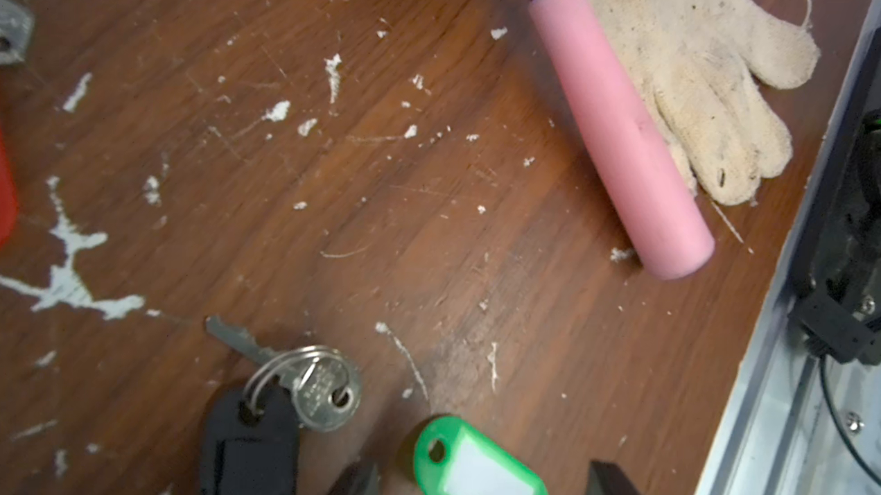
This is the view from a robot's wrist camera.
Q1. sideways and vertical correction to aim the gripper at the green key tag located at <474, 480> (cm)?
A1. Right 0 centimetres, down 4 centimetres.

